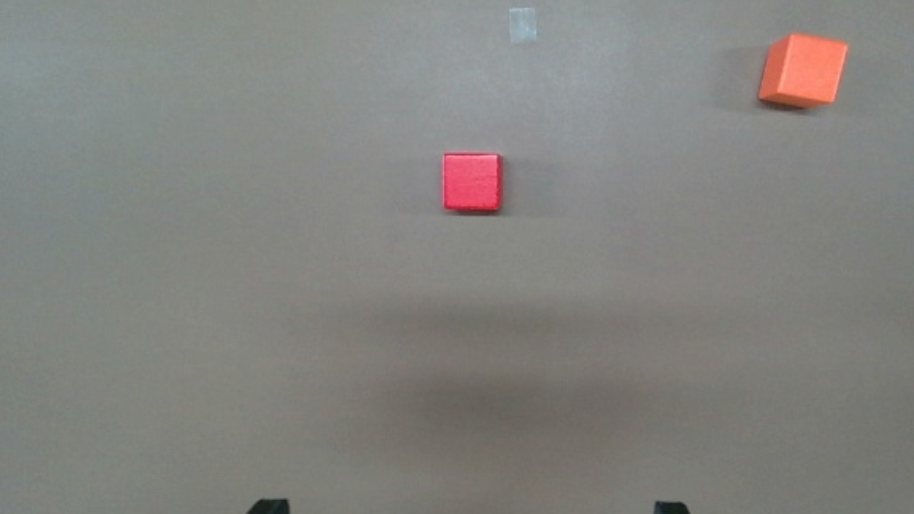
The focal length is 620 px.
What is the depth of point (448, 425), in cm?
63.2
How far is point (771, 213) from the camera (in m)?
0.579
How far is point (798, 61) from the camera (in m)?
0.505
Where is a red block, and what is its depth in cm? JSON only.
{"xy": [473, 173], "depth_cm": 53.5}
